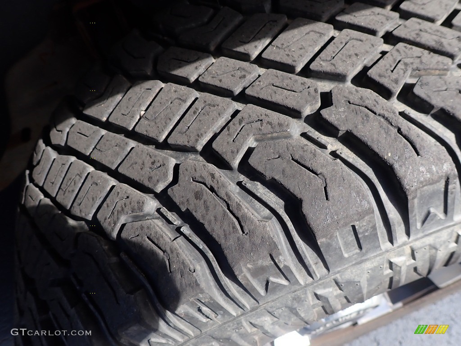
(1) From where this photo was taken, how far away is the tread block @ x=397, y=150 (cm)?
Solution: 28.5 centimetres
